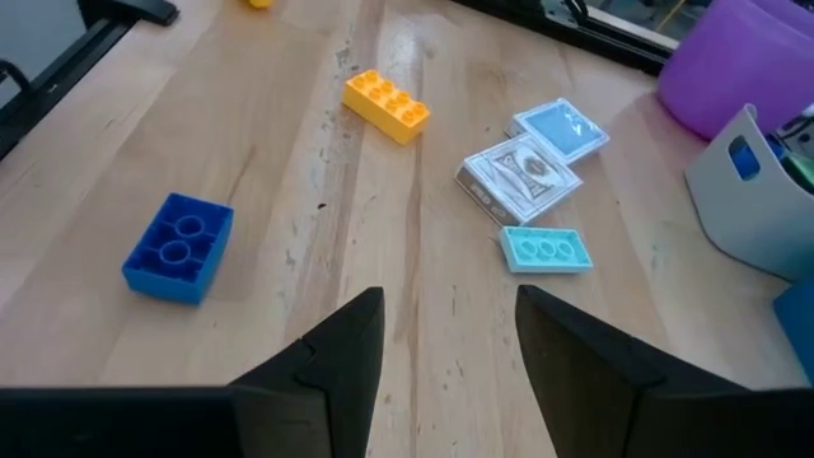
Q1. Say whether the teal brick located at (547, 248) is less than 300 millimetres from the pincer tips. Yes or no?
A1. yes

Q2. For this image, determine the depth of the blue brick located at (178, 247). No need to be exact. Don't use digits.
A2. one hundred ninety-three millimetres

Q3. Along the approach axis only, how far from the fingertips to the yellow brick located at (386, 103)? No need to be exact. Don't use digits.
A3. two hundred thirty-two millimetres

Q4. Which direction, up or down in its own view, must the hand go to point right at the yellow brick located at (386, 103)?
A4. up

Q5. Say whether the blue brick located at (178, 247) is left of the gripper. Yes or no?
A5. yes

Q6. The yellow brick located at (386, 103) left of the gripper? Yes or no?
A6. yes

